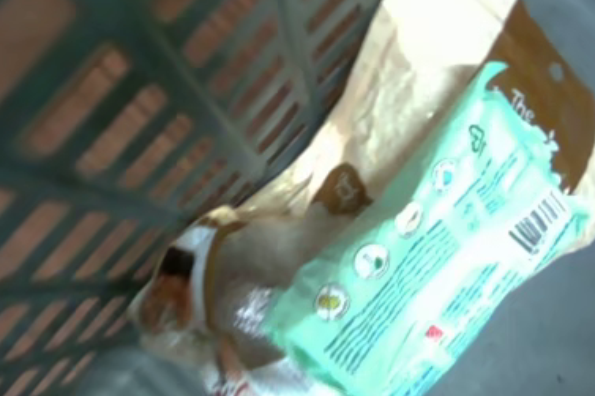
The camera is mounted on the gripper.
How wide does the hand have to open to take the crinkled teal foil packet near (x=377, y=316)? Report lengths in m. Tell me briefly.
To grasp the crinkled teal foil packet near (x=377, y=316), the gripper must open about 0.059 meters.

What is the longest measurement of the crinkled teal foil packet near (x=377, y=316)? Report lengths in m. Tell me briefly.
At full length, the crinkled teal foil packet near (x=377, y=316) measures close to 0.128 meters.

